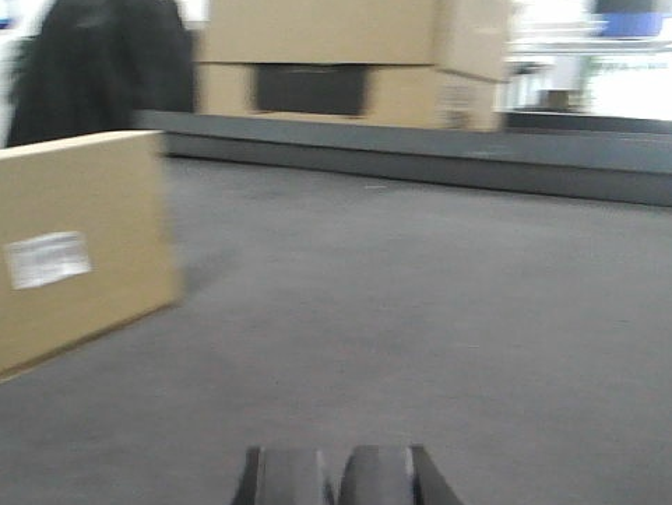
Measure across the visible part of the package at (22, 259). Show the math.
True size ≈ 15.2 cm
Edges: (4, 150), (39, 360)
Size in pixels = √((39 - 4)² + (360 - 150)²) = 213 px
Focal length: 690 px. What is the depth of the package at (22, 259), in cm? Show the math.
Distance = focal length · true size / size in pixels = 690 · 15.2 / 213 = 49.2 cm
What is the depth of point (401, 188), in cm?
101.0
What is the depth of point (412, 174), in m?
0.997
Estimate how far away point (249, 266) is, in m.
0.720
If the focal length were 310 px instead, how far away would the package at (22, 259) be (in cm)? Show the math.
Distance = focal length · true size / size in pixels = 310 · 15.2 / 213 = 22.1 cm
